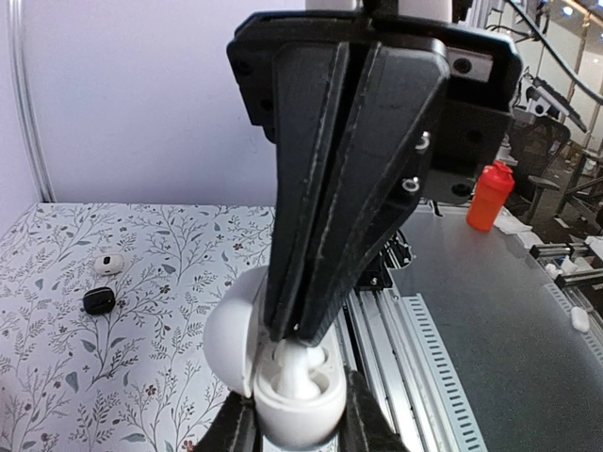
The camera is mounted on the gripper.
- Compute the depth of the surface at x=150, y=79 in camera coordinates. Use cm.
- Roughly 57.0 centimeters.
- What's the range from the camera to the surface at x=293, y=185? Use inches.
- It's 2.9 inches away.
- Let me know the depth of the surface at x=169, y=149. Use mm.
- Somewhere near 660 millimeters.
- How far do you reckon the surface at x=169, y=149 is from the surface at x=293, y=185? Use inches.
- The distance is about 26.3 inches.
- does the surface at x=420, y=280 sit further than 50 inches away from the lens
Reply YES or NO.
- NO
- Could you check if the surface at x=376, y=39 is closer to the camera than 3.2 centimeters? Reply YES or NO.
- NO
